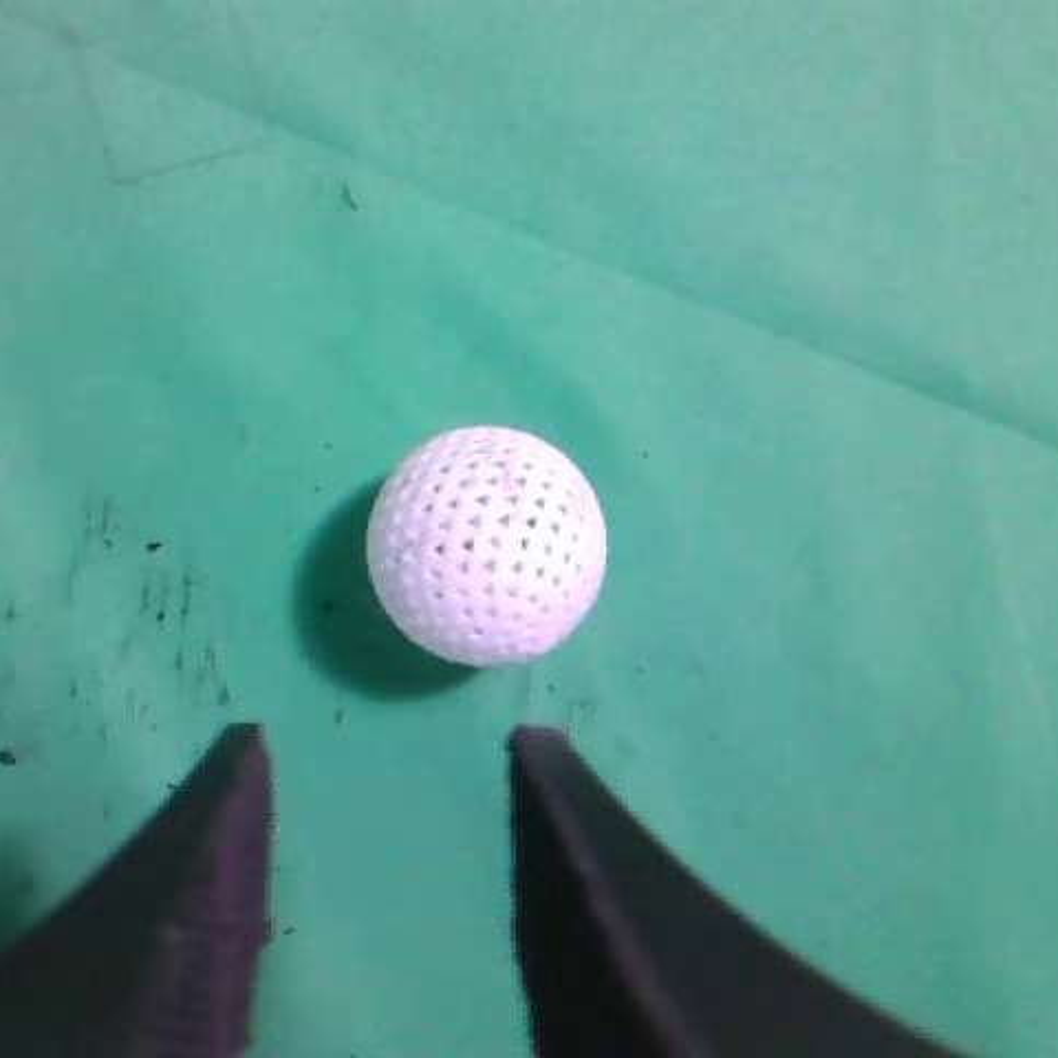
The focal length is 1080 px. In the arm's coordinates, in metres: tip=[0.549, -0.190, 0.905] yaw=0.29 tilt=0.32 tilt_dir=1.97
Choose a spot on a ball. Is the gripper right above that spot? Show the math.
Ball: at (486, 547)
Spot straight below the gripper: (386, 605)
Gap right in the image ~ 0.016 m
Gap up in the image ~ 0.011 m
Image right, in the arm's axes = (cos(yaw), sin(yaw)) = (cos(0.29), sin(0.29)) = (0.958, 0.286)
Image up, in the arm's axes = (-sin(yaw), cos(yaw)) = (-0.286, 0.958)
Move = gap right * image right + gap up * image up = 0.016 * (0.958, 0.286) + 0.011 * (-0.286, 0.958) = (0.012, 0.015) m
Target = tip + move = (0.549, -0.190) + (0.012, 0.015) = (0.561, -0.175) m
Distance to move = sqrt(0.012**2 + 0.015**2) = 0.019 m
Lined up (within 0.02 m)? 0.019 < 0.02, so yes
